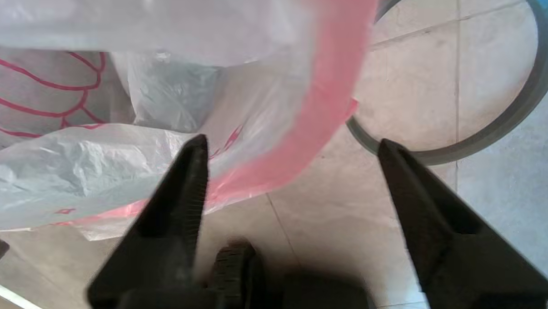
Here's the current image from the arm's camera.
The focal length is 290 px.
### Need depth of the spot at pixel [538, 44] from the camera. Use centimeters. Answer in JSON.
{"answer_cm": 35.3}

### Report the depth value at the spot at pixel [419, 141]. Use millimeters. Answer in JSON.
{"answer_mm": 445}

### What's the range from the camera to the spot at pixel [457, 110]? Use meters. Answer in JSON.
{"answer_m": 0.413}

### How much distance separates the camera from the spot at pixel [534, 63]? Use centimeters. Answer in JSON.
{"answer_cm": 36.5}

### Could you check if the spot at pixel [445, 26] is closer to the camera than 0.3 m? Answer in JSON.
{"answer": false}

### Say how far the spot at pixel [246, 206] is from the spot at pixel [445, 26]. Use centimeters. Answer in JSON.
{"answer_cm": 40.4}

